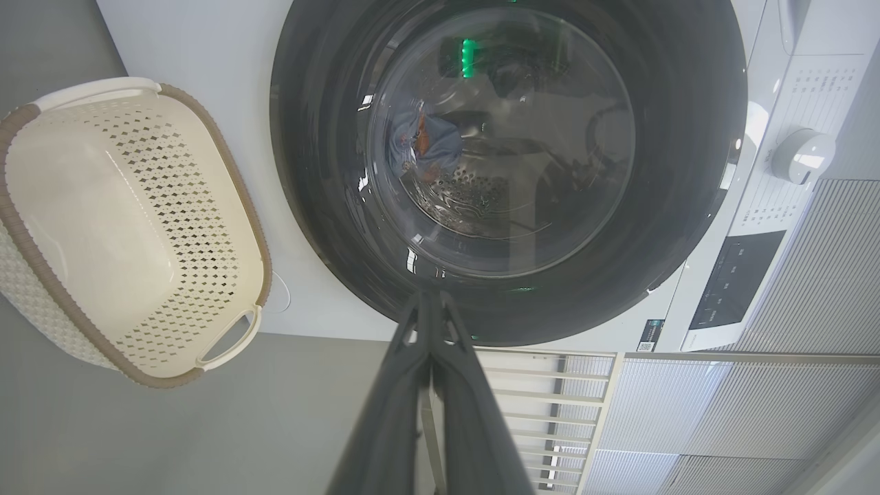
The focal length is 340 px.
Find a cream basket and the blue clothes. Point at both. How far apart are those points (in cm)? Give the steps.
Cream basket: pixel (123, 219), depth ≈ 41.0 cm
Blue clothes: pixel (423, 144), depth ≈ 39.7 cm
Difference across the image ≈ 39.2 cm
Depth difference = 41.0 − 39.7 = 1.3 cm
Total distance = √(difference across the image² + depth difference²) = √(39.2² + 1.3²) = 39.2 cm
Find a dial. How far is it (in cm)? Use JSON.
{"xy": [801, 155], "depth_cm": 29.6}
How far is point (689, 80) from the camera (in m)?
0.256
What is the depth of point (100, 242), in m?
0.384
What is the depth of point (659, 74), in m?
0.268
